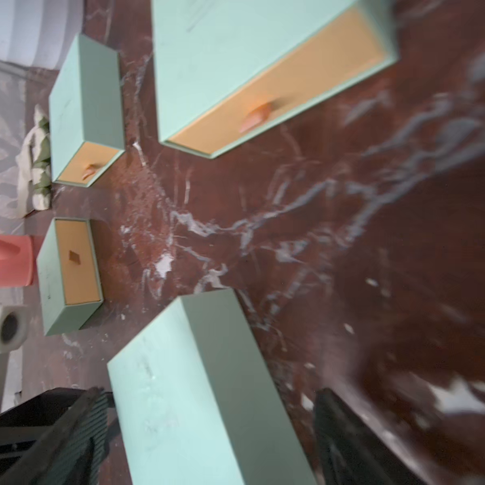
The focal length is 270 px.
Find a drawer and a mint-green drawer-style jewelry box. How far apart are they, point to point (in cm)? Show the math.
Drawer: at (343, 51), depth ~ 8.5 cm
Mint-green drawer-style jewelry box: at (205, 423), depth ~ 10.8 cm
Gap in the image plane ~ 12.9 cm
Depth gap = 10.8 - 8.5 = 2.3 cm
Straight-line distance = sqrt(gap in the image plane**2 + depth gap**2) = sqrt(12.9**2 + 2.3**2) = 13.1 cm
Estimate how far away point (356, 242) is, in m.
0.102
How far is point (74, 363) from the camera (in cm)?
33.8
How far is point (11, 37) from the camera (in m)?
0.290
